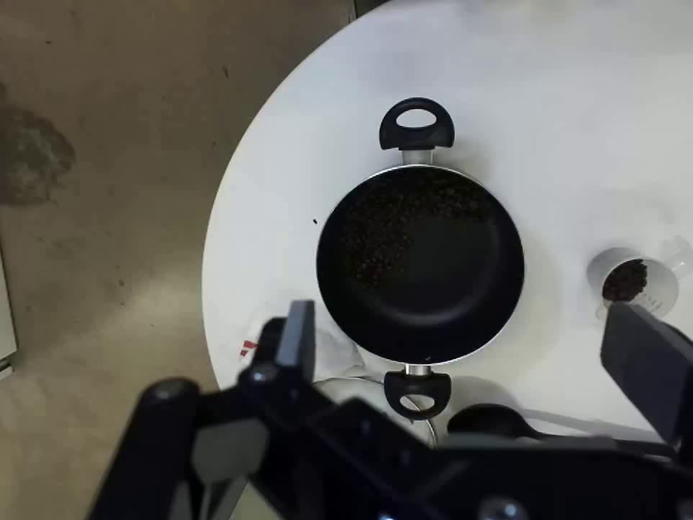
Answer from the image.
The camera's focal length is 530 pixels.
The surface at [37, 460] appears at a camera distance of 200.5cm.
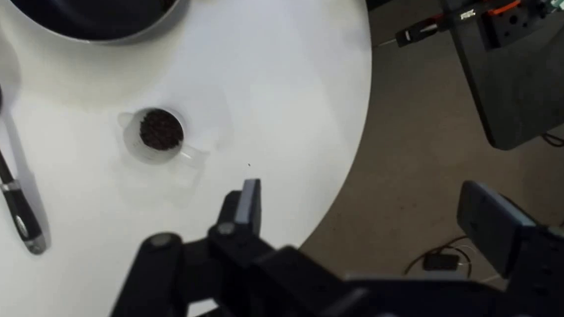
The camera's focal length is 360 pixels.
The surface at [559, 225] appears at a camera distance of 156.0cm.
